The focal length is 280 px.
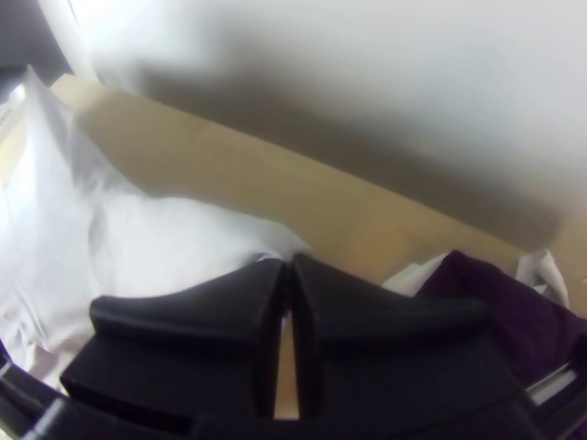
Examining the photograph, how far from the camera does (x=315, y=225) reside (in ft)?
0.883

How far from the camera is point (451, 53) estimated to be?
0.272 m

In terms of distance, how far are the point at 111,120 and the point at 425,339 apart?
1.612 ft

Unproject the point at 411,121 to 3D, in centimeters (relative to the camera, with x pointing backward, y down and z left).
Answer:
(-40.9, -15.6, -19.4)

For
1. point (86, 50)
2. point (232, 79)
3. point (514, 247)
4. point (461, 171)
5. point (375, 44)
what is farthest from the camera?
point (86, 50)

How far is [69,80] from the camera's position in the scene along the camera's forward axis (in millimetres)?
467

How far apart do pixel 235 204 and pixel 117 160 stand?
19.4 cm

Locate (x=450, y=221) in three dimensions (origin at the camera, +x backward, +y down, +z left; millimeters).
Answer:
(-261, 5, -164)

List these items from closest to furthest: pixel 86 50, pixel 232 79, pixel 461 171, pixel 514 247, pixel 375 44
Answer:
pixel 514 247 < pixel 375 44 < pixel 461 171 < pixel 232 79 < pixel 86 50

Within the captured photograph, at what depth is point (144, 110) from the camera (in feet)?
1.210

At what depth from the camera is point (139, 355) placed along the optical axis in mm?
38

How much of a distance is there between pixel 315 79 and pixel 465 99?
255 millimetres

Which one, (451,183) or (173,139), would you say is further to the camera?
(451,183)

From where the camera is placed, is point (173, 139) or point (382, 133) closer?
point (173, 139)

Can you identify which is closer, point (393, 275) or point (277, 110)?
point (393, 275)

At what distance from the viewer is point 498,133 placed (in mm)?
325

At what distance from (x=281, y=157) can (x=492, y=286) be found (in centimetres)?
24.8

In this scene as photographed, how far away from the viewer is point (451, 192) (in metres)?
0.489

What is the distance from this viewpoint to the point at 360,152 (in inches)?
21.25

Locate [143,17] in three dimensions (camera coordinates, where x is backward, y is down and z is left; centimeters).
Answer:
(-47.9, -48.6, 37.6)

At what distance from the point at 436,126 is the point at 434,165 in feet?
0.291

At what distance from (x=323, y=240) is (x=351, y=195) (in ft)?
0.191

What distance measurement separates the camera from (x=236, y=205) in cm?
28.3
